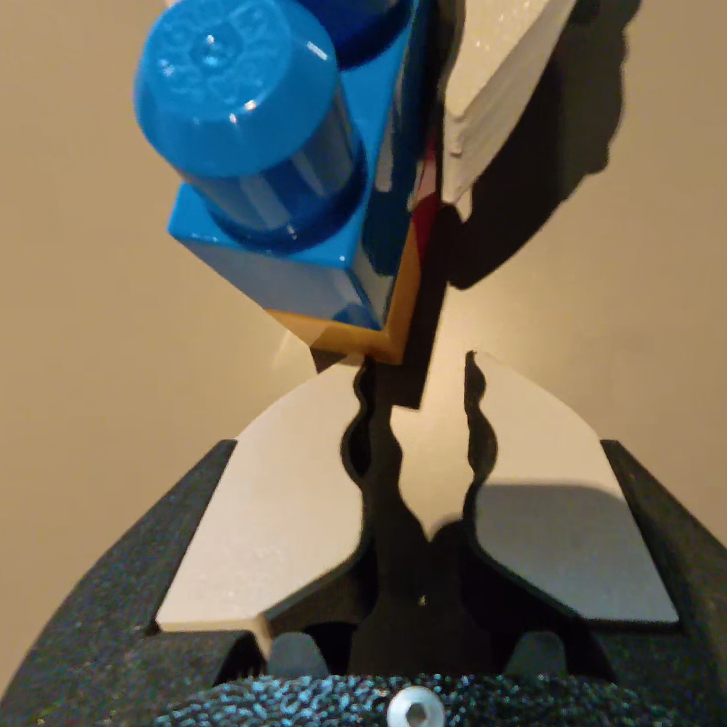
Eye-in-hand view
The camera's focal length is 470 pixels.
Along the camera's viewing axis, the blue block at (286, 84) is 59 millimeters out.
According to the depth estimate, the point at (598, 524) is 71 millimeters from the camera.
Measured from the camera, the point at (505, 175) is 155 millimeters away.
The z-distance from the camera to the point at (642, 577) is 62 millimeters.
